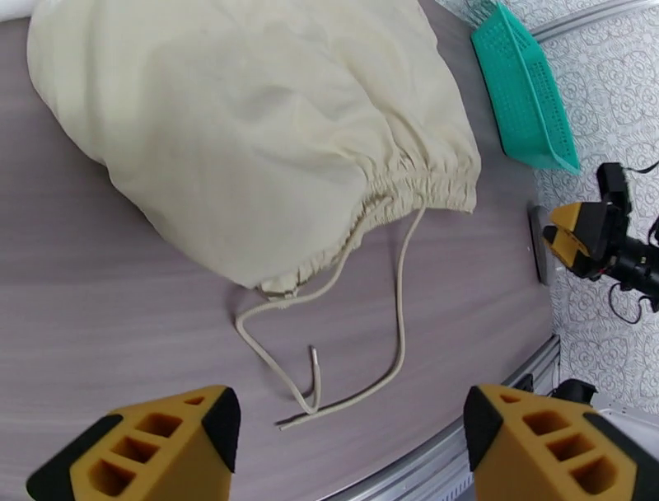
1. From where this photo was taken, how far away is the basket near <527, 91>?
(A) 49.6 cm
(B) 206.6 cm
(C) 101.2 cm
A
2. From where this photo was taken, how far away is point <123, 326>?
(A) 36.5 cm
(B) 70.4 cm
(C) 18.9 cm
C
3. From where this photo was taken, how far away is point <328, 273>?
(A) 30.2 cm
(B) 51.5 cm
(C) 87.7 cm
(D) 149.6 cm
A
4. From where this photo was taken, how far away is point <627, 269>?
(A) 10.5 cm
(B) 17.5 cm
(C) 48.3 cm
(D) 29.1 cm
D
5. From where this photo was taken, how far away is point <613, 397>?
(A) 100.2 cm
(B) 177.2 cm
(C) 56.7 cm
C
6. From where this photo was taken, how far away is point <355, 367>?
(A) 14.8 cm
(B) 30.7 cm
B
